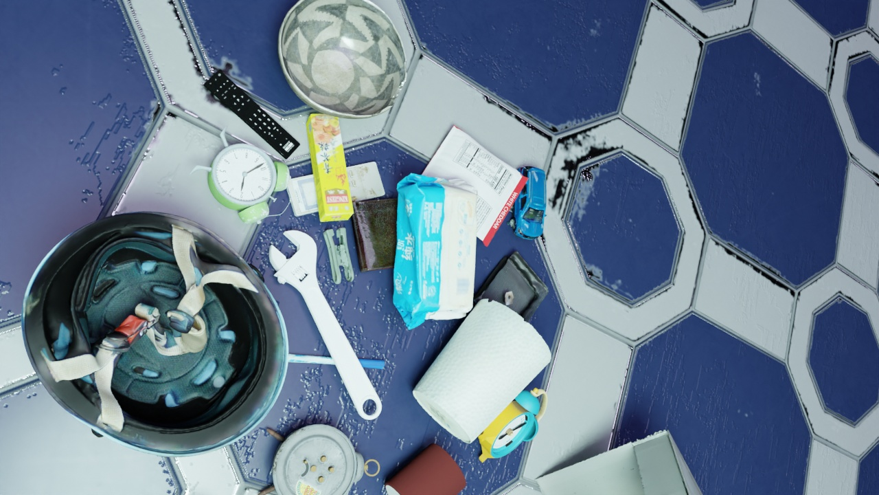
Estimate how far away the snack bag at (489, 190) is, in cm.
96.0
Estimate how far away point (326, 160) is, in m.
0.841
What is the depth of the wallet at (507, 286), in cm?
97.1
